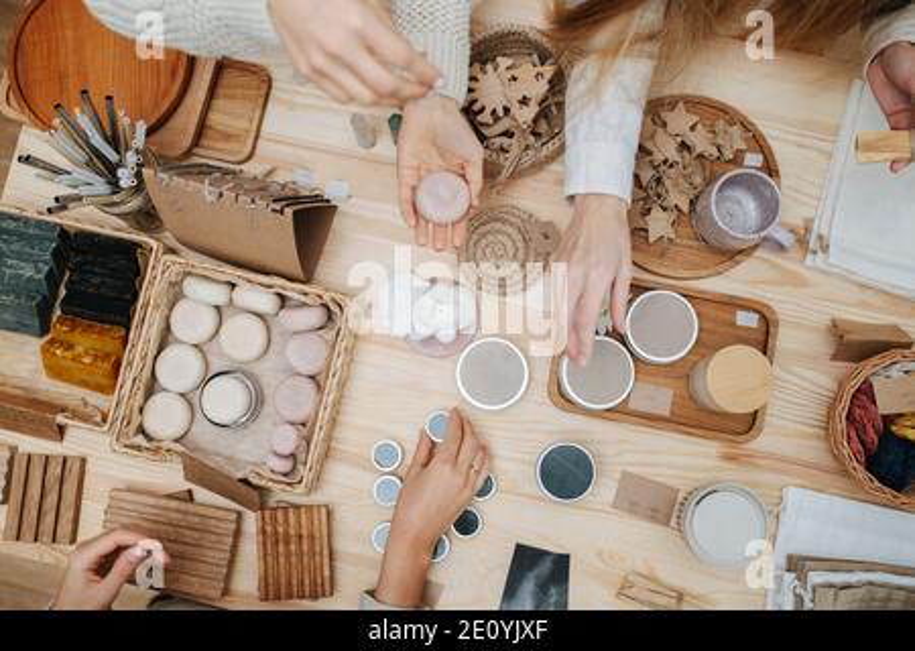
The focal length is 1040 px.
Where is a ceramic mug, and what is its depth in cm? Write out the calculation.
Location: (741, 212)
Opposite edges: (694, 210), (779, 212)
Apparent size = √((779 − 694)² + (212 − 210)²) = 85 px
Actual size ≈ 9.9 cm
Distance = focal length × actual size ÷ apparent size = 1040 × 9.9 ÷ 85 = 121.1 cm
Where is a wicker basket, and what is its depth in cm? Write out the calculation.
Location: (159, 332)
Opposite edges: (141, 348), (340, 393)
Apparent size = √((340 − 141)² + (393 − 348)²) = 204 px
Actual size ≈ 23.5 cm
Distance = focal length × actual size ÷ apparent size = 1040 × 23.5 ÷ 204 = 119.8 cm
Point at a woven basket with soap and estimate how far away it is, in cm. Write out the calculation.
Location: (238, 373)
Opposite edges: (163, 259), (314, 487)
Apparent size = √((314 − 163)² + (487 − 259)²) = 273 px
Actual size ≈ 32.0 cm
Distance = focal length × actual size ÷ apparent size = 1040 × 32.0 ÷ 273 = 121.9 cm
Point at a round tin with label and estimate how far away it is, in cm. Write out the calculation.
Location: (724, 523)
Opposite edges: (686, 538), (765, 507)
Apparent size = √((765 − 686)² + (538 − 507)²) = 85 px
Actual size ≈ 9.6 cm
Distance = focal length × actual size ÷ apparent size = 1040 × 9.6 ÷ 85 = 117.5 cm
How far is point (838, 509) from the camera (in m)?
1.20
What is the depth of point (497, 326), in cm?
123.4
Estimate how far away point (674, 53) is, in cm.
124.3
